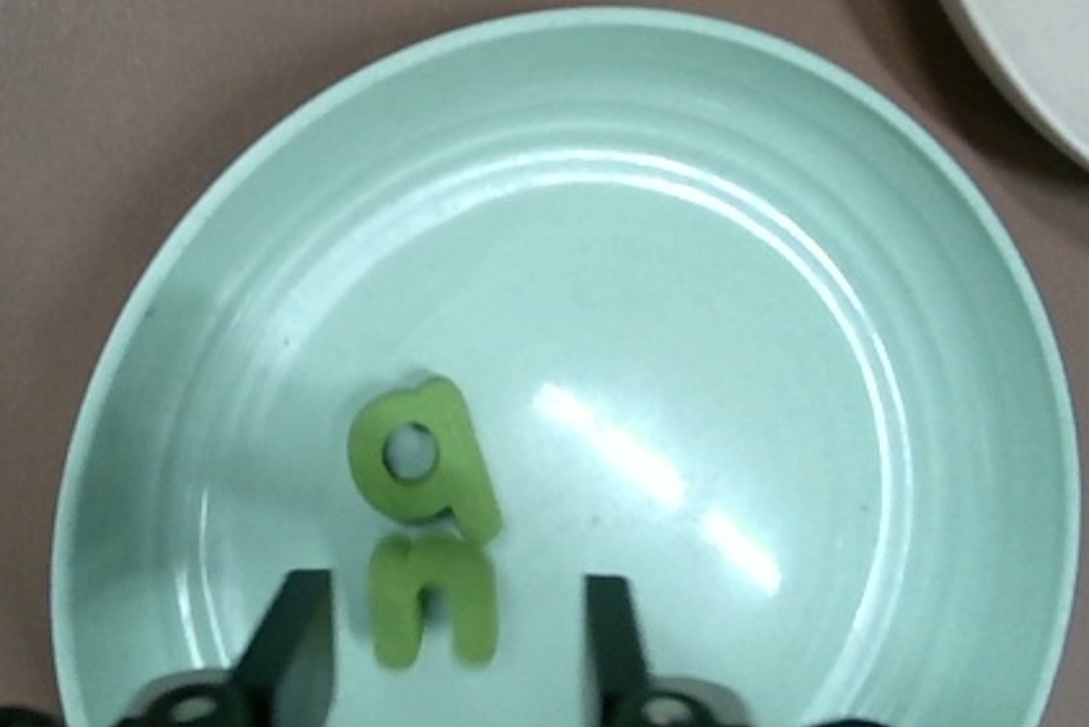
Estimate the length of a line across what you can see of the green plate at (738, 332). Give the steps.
True size: about 19.1 cm
Edge pixels: (59, 540), (1057, 350)
Size in the image = sqrt((1057 - 59)^2 + (540 - 350)^2) = 1016 px
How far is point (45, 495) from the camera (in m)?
0.18
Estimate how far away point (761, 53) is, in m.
0.19
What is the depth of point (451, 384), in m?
0.19
